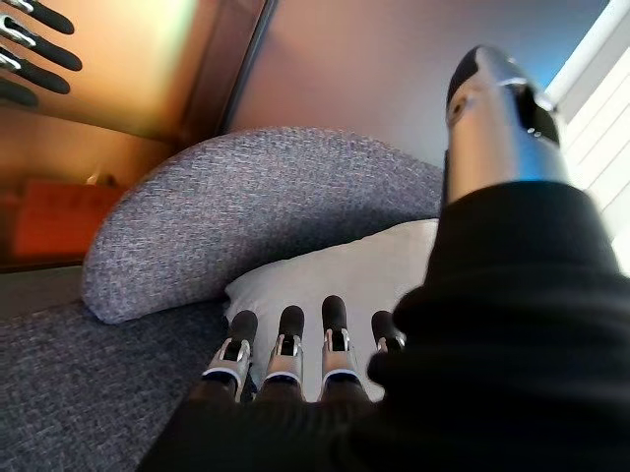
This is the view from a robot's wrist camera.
Input: Distance of the cushion at (335,270) from the lens?
a) 11 centimeters
b) 17 centimeters
c) 38 centimeters
d) 25 centimeters
Output: c
Input: the surface at (44,97) vs the surface at (300,296), which is further away
a) the surface at (44,97)
b) the surface at (300,296)
Output: a
Input: Please tell me whether the surface at (41,105) or the surface at (376,304) is farther from the camera.
a) the surface at (376,304)
b) the surface at (41,105)
Output: b
Input: Camera distance of the surface at (63,100)?
a) 59 centimeters
b) 34 centimeters
Output: a
Input: The surface at (243,273) or the surface at (439,80), which one's closer?
a) the surface at (439,80)
b) the surface at (243,273)
Output: b
Input: Roughly how far is the cushion at (335,270) from the surface at (41,105) in the actual scene?
a) 253 centimeters
b) 129 centimeters
c) 65 centimeters
Output: c
Input: distance the surface at (44,97) and the surface at (300,296)
a) 64 centimeters
b) 127 centimeters
c) 180 centimeters
d) 90 centimeters
Output: a
